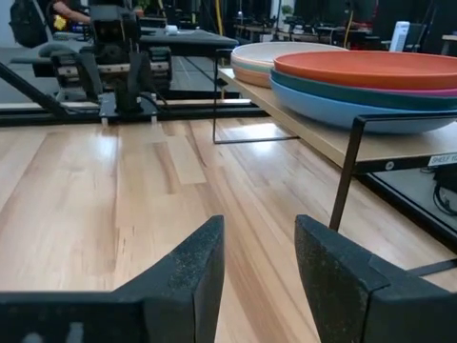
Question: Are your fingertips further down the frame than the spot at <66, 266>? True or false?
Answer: False.

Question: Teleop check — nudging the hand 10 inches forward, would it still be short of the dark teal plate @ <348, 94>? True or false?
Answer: False.

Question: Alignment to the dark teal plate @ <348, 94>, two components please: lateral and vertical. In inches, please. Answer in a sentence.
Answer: Getting the TCP in line with the dark teal plate @ <348, 94> takes 3.2 inches to the right and 1.1 inches up.

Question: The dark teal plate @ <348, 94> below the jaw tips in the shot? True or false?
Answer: False.

